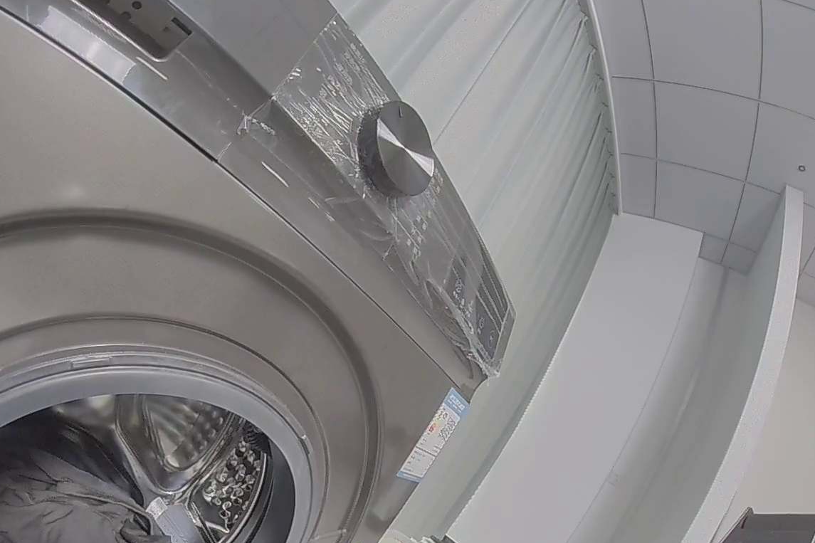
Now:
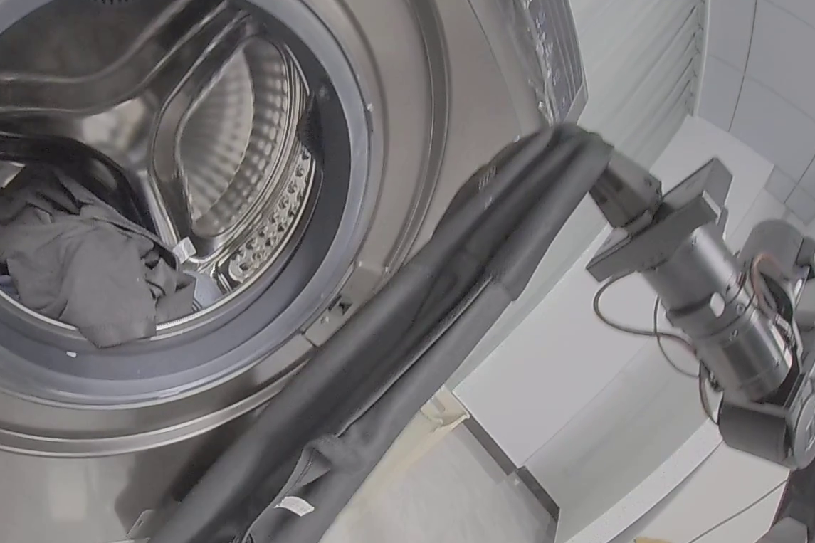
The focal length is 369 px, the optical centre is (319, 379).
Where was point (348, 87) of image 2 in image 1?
[280, 430]
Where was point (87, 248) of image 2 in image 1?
[67, 537]
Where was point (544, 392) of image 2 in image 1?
[537, 516]
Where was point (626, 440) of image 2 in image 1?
[630, 541]
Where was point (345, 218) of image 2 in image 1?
[296, 516]
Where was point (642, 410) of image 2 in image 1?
[638, 508]
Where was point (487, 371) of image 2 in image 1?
[477, 507]
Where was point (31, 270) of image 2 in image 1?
out of view
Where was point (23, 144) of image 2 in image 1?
out of view
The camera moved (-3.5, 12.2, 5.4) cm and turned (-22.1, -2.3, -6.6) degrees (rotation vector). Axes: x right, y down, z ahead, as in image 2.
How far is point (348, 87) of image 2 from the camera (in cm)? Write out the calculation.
Same point in image 1: (280, 430)
Lens distortion: too large to triangulate
Depth by eye ≈ 19.9 cm
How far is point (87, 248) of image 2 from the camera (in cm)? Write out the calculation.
Same point in image 1: (67, 537)
Lens distortion: too large to triangulate
Depth by eye ≈ 29.9 cm
